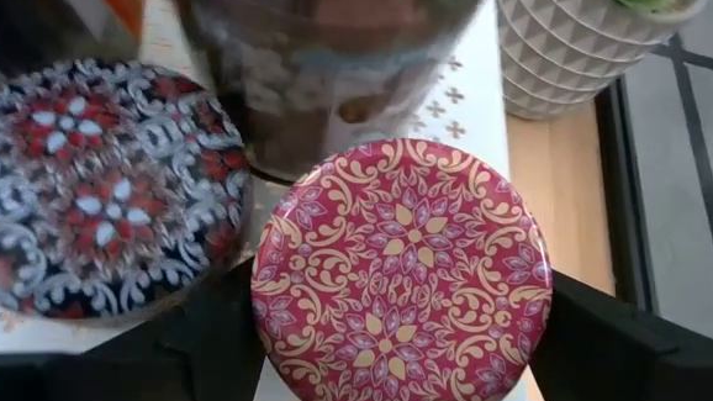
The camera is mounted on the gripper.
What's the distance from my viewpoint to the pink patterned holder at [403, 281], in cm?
Approx. 8.1 cm
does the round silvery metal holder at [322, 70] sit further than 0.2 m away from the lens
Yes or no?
No
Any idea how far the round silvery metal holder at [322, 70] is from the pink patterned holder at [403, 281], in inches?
Approx. 1.8 in
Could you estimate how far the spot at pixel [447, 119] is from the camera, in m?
Approx. 0.158 m
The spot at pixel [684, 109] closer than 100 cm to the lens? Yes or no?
No
